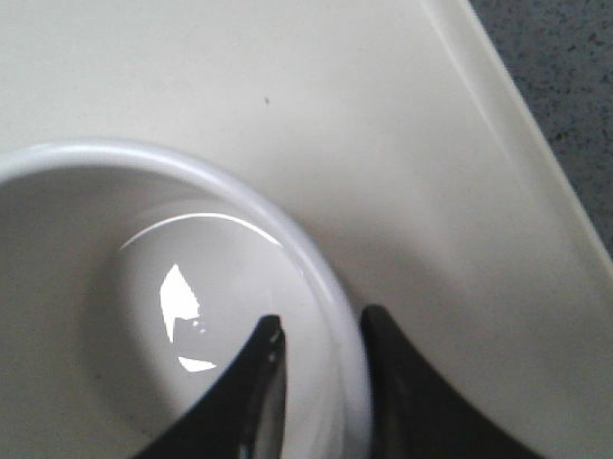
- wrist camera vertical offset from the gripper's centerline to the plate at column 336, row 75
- Up 0.046 metres
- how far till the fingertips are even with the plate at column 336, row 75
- Approx. 0.087 metres
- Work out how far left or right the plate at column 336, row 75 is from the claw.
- Right 0.002 metres
